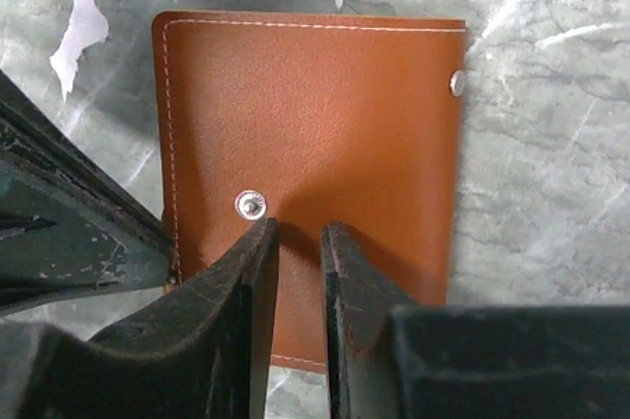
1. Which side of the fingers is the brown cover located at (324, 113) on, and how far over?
right: 0.4 centimetres
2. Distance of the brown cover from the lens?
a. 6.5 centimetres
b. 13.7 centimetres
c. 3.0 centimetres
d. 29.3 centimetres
b.
